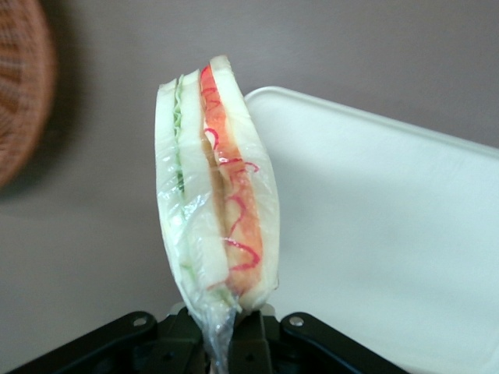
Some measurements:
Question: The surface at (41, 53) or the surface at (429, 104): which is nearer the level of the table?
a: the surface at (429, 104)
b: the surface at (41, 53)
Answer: a

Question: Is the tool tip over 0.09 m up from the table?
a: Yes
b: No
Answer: a

